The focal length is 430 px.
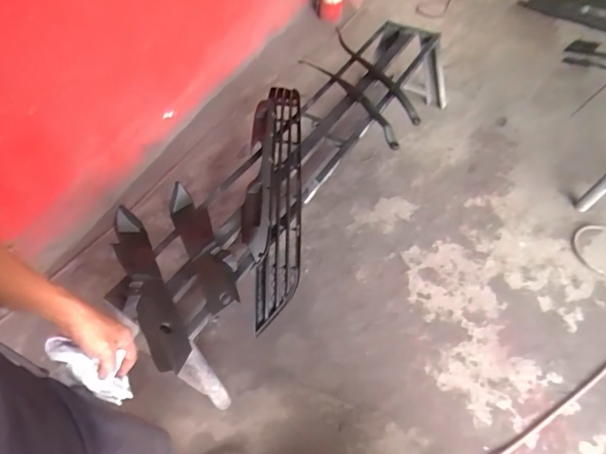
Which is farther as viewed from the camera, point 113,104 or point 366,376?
point 113,104

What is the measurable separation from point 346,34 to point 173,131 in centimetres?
123.2

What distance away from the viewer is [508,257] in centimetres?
150.1

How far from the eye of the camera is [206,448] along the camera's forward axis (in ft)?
4.133

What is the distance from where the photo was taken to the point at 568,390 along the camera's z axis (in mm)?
1257

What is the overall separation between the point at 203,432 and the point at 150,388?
236mm

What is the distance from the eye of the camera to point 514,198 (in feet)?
5.351

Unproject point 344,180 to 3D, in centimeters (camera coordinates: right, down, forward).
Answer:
(17.7, -19.7, 182.1)

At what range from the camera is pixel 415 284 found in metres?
1.498

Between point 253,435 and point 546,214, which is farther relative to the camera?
point 546,214

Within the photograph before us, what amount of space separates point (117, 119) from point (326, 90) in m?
0.819

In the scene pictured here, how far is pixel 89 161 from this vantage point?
5.307ft

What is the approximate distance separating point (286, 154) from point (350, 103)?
0.415 m

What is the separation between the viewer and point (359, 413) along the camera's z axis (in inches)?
49.39

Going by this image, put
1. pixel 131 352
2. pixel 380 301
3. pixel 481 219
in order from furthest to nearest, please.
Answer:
pixel 481 219, pixel 380 301, pixel 131 352

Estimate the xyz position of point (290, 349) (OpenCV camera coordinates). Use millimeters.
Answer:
(-42, 402, 1413)

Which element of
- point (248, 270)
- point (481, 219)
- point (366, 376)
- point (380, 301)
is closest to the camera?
point (248, 270)

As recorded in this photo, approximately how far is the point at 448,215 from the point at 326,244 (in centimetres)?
48.5

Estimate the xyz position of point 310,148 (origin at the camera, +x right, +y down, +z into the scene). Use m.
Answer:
(0.025, -0.276, 1.500)

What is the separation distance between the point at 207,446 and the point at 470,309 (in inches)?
36.49

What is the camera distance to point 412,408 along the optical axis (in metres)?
1.256

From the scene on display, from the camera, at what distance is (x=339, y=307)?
1.473 meters

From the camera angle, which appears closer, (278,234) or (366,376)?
(278,234)
